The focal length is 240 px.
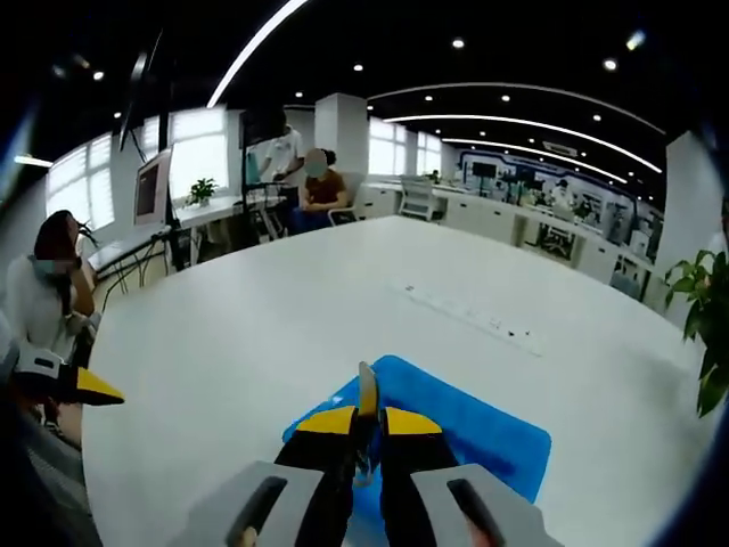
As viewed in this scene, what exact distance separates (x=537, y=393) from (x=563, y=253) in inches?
175.08

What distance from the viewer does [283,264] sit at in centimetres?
53.2

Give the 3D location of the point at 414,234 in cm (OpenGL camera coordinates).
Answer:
(15.8, 18.6, -79.1)

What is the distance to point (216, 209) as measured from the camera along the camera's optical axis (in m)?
1.759

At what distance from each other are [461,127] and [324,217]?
15.015 ft

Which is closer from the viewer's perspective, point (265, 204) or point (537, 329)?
point (537, 329)

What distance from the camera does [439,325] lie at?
343 millimetres

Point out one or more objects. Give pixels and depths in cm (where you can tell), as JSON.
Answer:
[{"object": "plant", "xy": [712, 320]}, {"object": "tweezers", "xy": [365, 393]}, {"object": "container", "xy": [478, 427], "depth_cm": 16.3}]

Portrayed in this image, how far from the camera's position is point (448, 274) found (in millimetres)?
508

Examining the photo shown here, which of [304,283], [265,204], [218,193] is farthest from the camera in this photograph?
[218,193]

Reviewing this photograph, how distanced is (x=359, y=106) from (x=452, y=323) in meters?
4.441

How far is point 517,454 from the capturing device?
0.138 m

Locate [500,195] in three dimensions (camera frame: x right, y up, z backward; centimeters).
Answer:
(278.0, 195.7, -419.9)

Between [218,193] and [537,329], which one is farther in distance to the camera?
[218,193]

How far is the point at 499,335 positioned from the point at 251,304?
40.3 centimetres

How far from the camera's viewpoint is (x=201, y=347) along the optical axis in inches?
10.80

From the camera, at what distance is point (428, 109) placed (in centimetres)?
363.0

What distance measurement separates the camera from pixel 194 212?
1771mm
